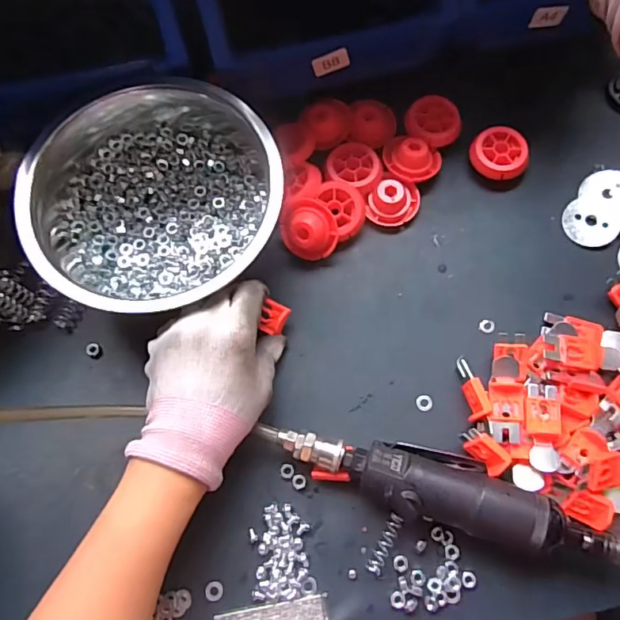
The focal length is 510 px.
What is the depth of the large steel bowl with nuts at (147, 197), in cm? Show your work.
Opposite edges: (13, 194), (284, 194)
True size: about 21.2 cm
Apparent size = 284 - 13 = 271 px
Depth = focal length * true size / apparent size = 510 * 21.2 / 271 = 39.9 cm
